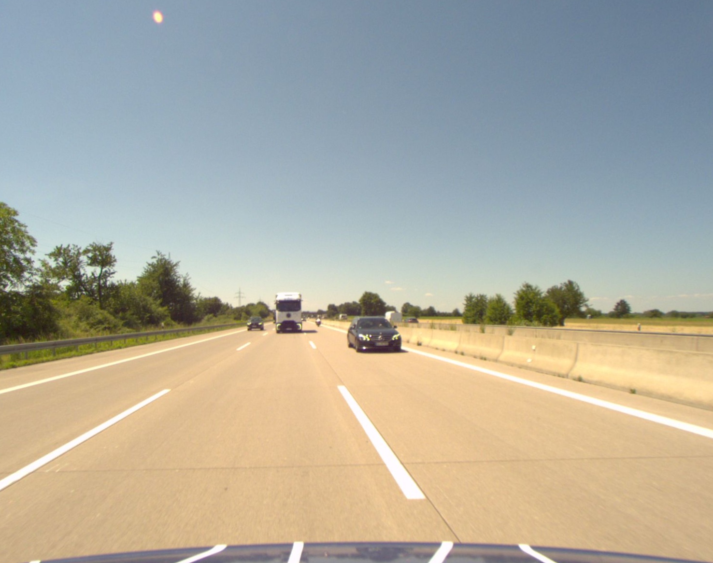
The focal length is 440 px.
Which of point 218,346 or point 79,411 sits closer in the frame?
point 79,411

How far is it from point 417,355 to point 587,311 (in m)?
72.3

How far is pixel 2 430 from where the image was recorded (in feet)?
19.5

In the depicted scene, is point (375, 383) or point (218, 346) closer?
point (375, 383)

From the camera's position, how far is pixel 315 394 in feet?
29.6

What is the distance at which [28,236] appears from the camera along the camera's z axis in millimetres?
27408

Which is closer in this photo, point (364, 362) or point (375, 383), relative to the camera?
point (375, 383)

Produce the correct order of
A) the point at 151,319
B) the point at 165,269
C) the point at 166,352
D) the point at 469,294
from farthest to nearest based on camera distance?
1. the point at 469,294
2. the point at 165,269
3. the point at 151,319
4. the point at 166,352

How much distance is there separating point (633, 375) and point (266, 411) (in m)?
6.81

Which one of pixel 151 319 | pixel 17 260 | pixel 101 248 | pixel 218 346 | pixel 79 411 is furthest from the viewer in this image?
pixel 151 319

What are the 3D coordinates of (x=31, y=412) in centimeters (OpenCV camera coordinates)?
(-596, 239, 715)

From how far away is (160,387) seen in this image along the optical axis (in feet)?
32.9

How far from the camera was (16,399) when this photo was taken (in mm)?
8463

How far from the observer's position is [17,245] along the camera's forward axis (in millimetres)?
27263

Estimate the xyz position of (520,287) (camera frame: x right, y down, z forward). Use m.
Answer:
(20.66, 1.05, 60.57)

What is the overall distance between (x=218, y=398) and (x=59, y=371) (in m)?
8.54

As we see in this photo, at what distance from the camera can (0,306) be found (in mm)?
26655

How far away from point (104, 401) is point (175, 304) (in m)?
64.0

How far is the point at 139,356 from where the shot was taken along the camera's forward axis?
18.5 m

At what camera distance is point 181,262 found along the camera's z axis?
7232 centimetres

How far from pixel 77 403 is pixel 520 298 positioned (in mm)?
57425

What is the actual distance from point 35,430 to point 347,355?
42.4 feet

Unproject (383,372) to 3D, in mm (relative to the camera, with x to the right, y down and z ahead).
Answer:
(699, 2616, 12441)
